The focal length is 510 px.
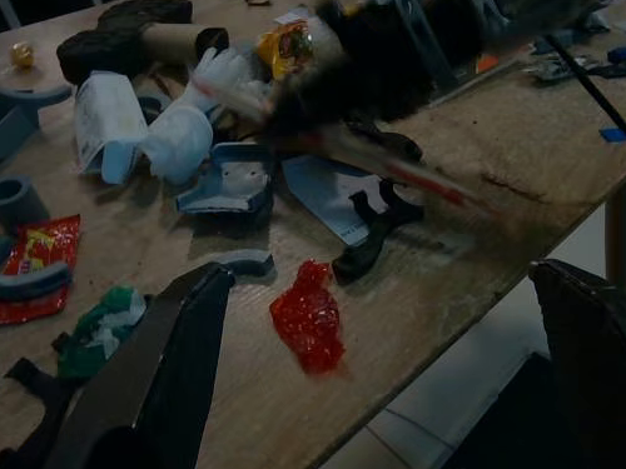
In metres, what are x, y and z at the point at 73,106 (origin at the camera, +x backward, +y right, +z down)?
(-0.469, -0.218, -0.117)

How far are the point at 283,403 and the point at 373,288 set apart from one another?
0.259 ft

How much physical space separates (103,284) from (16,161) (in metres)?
0.179

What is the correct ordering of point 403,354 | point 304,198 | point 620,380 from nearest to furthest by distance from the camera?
point 620,380 → point 403,354 → point 304,198

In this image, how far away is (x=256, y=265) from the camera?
289 mm

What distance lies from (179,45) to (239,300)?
288mm

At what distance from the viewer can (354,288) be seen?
277 millimetres

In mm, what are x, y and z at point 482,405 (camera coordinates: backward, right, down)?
(-935, 315, 316)

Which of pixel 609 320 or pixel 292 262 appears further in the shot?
pixel 292 262

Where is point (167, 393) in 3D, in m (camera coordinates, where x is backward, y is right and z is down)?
(-0.075, -0.021, 0.023)

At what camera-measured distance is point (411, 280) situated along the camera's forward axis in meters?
0.277

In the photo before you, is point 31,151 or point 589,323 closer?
point 589,323

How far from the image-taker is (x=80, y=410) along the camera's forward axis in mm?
70

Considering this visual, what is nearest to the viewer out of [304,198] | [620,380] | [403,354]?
[620,380]

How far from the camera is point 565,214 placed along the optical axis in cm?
30.5

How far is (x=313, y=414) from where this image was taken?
0.744 feet

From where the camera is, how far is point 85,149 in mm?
380

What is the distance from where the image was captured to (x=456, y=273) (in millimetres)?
278

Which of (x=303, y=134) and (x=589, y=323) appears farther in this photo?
(x=303, y=134)

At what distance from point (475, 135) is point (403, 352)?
0.202 m

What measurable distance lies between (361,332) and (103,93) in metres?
0.298

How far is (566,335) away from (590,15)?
0.516m

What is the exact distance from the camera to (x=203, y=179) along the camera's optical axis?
0.349 m
